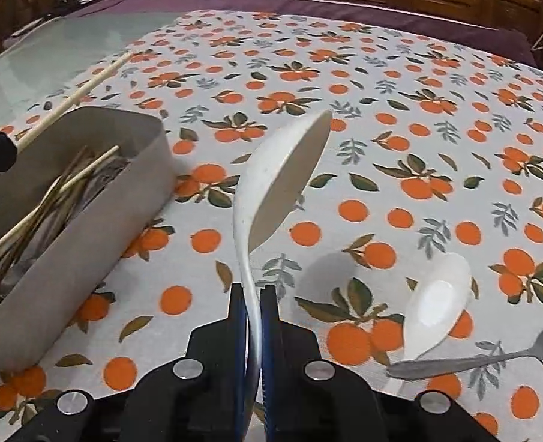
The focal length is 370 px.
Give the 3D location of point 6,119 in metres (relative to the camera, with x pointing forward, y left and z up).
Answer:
(0.420, 0.383, 0.144)

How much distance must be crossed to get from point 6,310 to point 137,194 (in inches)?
4.62

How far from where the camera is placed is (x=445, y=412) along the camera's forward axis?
2.54 inches

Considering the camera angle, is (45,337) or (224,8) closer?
(45,337)

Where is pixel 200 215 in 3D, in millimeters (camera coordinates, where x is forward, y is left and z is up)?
(267, 52, 4)

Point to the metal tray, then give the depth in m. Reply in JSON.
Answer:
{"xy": [111, 197], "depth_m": 0.216}

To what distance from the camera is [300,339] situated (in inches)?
3.74

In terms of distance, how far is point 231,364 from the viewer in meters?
0.083

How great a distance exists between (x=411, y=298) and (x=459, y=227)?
0.075m

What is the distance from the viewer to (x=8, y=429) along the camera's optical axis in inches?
6.00

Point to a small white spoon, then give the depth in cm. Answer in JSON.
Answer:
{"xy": [435, 305], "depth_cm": 19.8}

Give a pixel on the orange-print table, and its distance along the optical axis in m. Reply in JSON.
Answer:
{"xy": [525, 137], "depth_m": 0.318}

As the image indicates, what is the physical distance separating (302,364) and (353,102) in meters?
0.329

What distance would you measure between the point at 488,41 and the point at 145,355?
107.6 cm

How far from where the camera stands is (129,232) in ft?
0.795

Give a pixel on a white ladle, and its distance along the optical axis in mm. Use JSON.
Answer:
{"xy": [285, 179], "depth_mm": 130}

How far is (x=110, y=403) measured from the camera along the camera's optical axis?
71 mm

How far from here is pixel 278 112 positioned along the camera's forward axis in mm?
357

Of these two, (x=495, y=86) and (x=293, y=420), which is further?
(x=495, y=86)

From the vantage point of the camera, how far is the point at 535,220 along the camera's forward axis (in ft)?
0.798
